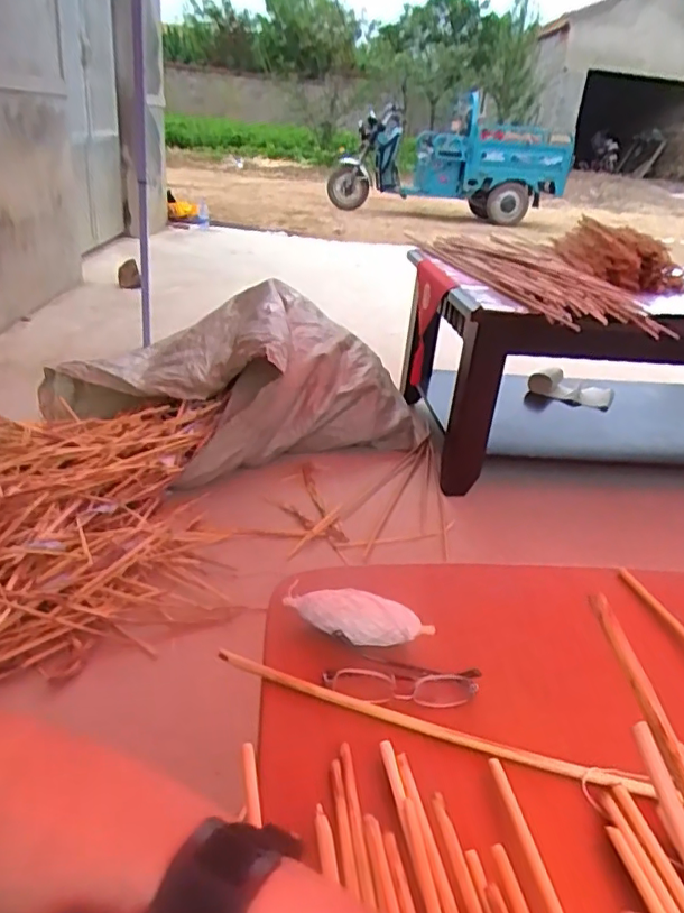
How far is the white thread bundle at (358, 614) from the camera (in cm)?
56.4
